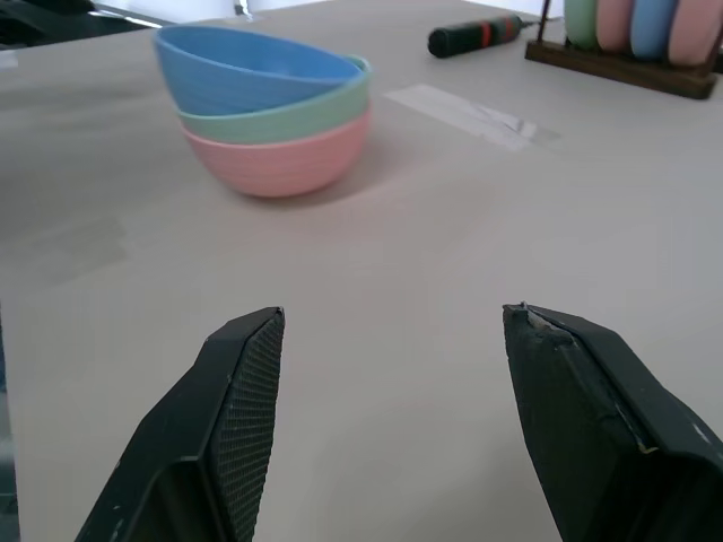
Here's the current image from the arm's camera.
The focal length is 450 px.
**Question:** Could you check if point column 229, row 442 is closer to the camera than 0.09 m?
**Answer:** yep

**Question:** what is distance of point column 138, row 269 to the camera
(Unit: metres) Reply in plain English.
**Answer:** The z-distance from the camera to point column 138, row 269 is 0.267 m.

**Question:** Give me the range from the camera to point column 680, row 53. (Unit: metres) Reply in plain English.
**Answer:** The range from the camera to point column 680, row 53 is 0.445 m.

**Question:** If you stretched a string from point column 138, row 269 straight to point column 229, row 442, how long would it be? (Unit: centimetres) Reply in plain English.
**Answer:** Point column 229, row 442 lies at a distance from point column 138, row 269 of about 23.5 cm.

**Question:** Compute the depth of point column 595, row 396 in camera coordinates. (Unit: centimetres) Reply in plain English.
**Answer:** Along the camera's viewing axis, point column 595, row 396 is 6.4 cm out.

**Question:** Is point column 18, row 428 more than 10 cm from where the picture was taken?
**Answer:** yep

